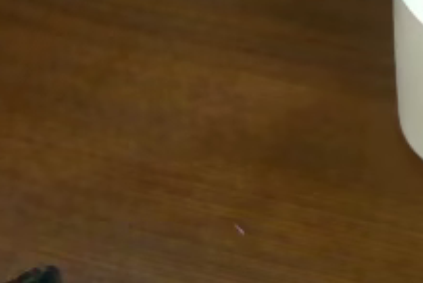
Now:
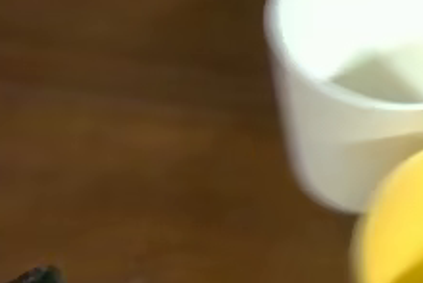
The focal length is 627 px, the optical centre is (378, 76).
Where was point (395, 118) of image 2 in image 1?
out of view
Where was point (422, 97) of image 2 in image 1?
out of view
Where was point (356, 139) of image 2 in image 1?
out of view
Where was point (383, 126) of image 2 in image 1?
out of view
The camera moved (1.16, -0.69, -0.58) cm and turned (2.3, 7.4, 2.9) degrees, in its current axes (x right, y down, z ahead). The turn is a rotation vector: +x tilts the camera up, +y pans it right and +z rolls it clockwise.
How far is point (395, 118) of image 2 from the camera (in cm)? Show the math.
Same point in image 1: out of view, so can't triangulate
Depth ≈ 18.5 cm
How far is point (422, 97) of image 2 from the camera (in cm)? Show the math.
Same point in image 1: out of view, so can't triangulate
Depth ≈ 26.1 cm
